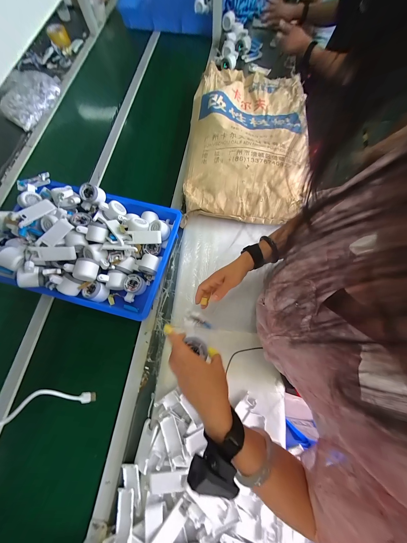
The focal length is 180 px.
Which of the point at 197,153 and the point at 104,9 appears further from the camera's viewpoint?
the point at 104,9

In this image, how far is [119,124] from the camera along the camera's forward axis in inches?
56.60

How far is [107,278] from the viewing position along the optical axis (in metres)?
0.543

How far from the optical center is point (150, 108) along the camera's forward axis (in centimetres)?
130.0

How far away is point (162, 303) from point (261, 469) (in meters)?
0.429

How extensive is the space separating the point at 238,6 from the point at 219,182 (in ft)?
4.375

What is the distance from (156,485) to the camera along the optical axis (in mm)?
423

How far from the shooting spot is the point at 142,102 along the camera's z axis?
4.199ft

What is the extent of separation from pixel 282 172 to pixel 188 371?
635mm

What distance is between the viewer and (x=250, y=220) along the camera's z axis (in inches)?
24.80

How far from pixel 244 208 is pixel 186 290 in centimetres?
33.4

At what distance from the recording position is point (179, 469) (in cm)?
42.8

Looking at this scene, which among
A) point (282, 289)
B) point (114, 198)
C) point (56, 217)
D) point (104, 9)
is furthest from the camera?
point (104, 9)

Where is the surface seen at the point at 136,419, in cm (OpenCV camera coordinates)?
(-17.8, 39.3, 48.2)

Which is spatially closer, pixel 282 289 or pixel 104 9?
pixel 282 289

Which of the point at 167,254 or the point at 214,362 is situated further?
the point at 167,254

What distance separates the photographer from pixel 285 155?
619 mm

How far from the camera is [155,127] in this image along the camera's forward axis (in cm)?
142.3

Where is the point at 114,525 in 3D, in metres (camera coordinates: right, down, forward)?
(-0.209, 0.595, 0.424)

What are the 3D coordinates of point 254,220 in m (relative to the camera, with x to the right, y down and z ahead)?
(0.176, -0.176, 0.629)

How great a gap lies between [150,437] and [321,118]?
1.490m

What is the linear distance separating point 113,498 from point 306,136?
4.205ft

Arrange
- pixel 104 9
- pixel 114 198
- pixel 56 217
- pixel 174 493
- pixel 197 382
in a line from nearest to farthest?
1. pixel 197 382
2. pixel 174 493
3. pixel 56 217
4. pixel 114 198
5. pixel 104 9
